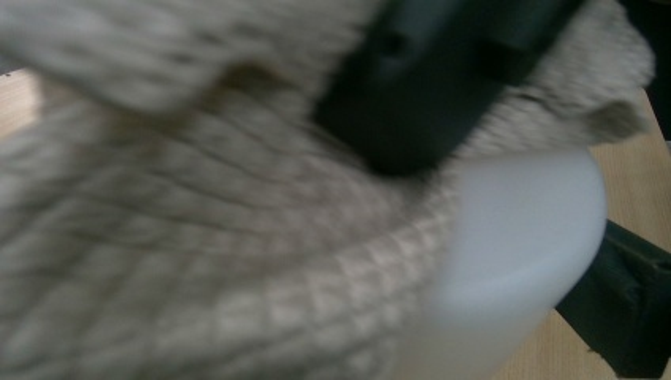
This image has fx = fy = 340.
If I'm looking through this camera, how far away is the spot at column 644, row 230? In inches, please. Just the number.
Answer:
8.6
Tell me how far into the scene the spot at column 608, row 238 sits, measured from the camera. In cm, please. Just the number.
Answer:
6.6
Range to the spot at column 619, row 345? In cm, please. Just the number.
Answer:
6.6
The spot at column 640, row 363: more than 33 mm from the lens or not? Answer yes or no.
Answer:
Yes.
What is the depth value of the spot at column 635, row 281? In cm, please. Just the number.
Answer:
6.2
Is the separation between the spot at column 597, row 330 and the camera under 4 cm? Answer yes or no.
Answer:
No.
